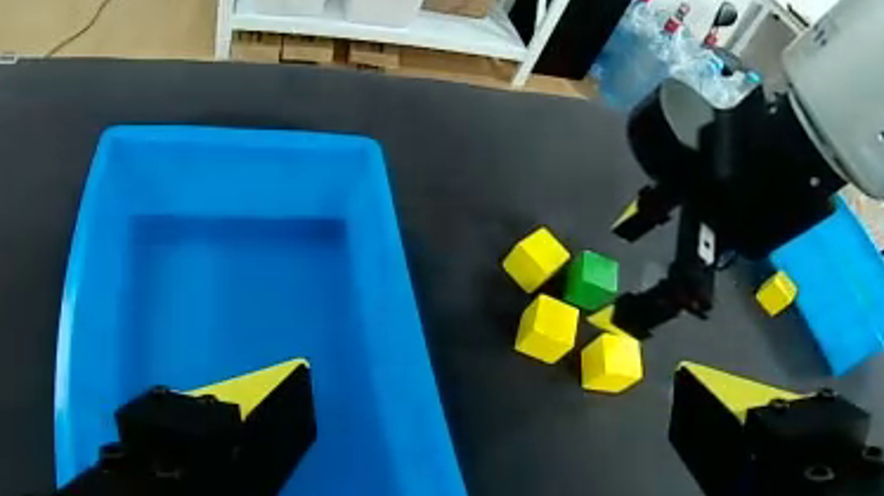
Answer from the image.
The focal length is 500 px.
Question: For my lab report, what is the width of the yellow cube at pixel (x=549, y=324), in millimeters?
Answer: Looks like 37 millimeters.

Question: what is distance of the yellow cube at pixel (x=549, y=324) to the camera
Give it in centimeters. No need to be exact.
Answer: That's 31 centimeters.

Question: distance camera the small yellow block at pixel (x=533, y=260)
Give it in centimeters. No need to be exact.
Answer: Depth: 34 centimeters.

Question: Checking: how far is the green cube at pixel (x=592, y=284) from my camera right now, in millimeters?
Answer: Depth: 345 millimeters.

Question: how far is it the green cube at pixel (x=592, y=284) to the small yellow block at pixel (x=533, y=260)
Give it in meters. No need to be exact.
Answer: Around 0.05 meters, point to point.

